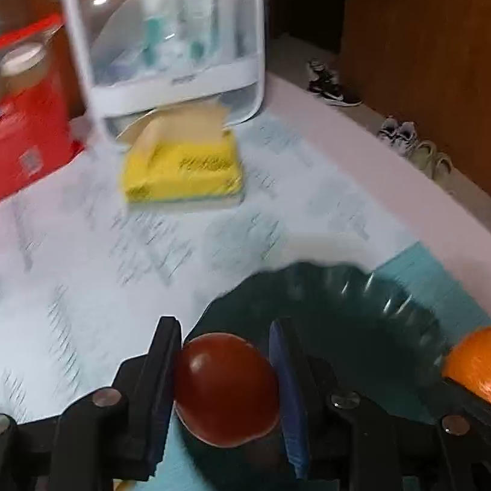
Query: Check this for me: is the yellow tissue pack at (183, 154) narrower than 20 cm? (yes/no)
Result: Yes.
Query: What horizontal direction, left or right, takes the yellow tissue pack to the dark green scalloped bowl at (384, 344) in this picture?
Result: right
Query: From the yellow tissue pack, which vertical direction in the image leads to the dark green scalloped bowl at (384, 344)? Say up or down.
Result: down
